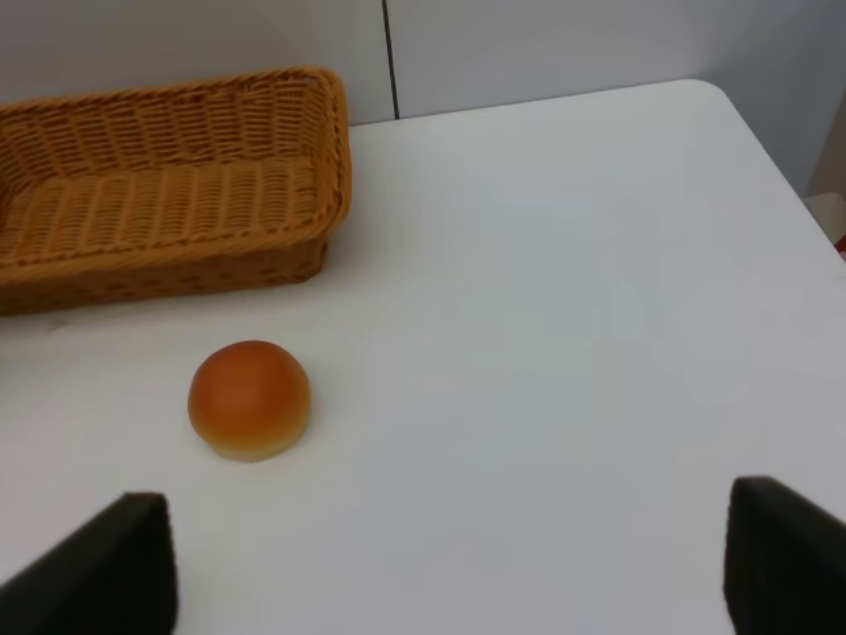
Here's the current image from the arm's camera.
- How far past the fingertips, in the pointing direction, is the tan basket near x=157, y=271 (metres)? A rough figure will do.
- around 0.38 m
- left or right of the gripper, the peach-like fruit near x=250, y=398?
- left
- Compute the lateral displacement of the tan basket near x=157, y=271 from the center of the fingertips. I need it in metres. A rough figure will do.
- left: 0.17 m
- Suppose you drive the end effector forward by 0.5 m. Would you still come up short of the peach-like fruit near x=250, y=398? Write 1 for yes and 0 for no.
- 0
